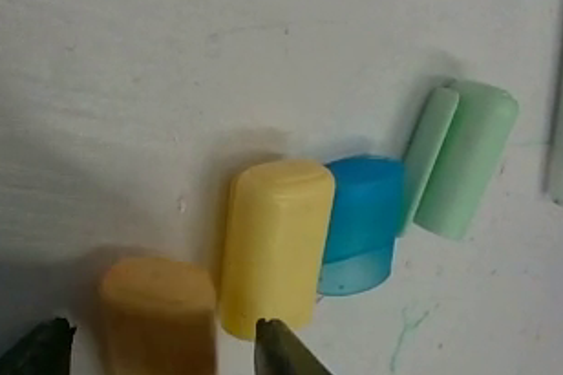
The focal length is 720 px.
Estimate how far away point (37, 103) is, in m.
0.127
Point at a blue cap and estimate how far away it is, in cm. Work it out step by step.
Position in the image: (362, 222)
Edges: (358, 292), (368, 155)
Span in pixels = √((368 − 358)² + (292 − 155)²) = 137 px
Real span ≈ 3.5 cm
Depth = focal length × real span / span in pixels = 720 × 3.5 / 137 = 18.4 cm
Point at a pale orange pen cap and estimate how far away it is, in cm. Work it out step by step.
Position in the image: (159, 353)
Edges: (107, 348), (216, 344)
Span in pixels = √((216 − 107)² + (348 − 344)²) = 109 px
Real span ≈ 2.3 cm
Depth = focal length × real span / span in pixels = 720 × 2.3 / 109 = 15.2 cm
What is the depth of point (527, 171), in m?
0.236
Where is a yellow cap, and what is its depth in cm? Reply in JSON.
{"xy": [276, 249], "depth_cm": 15.3}
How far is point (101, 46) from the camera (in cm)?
13.0
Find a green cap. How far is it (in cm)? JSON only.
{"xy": [456, 156], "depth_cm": 18.1}
